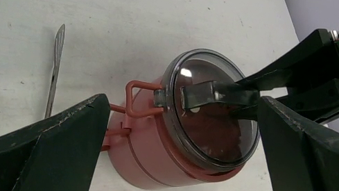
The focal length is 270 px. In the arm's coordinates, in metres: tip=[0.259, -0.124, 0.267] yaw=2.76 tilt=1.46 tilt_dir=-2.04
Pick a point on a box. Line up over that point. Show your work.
Box: pixel (147, 166)
Spot straight below the gripper: (54, 171)
Error right in the image ≈ 0.078 m
Error up in the image ≈ 0.003 m
Image right, in the arm's axes = (cos(yaw), sin(yaw)) = (cos(2.76), sin(2.76)) = (-0.928, 0.372)
Image up, in the arm's axes = (-sin(yaw), cos(yaw)) = (-0.372, -0.928)
Move = error right · image right + error up · image up = 0.078 · (-0.928, 0.372) + 0.003 · (-0.372, -0.928) = (-0.074, 0.026) m
Goal = tip + move = (0.259, -0.124) + (-0.074, 0.026) = (0.185, -0.098) m
Length of the move = √((-0.074)² + 0.026²) = 0.078 m
Lined up before moving (within 0.02 m)? 0.078 ≥ 0.02, so no
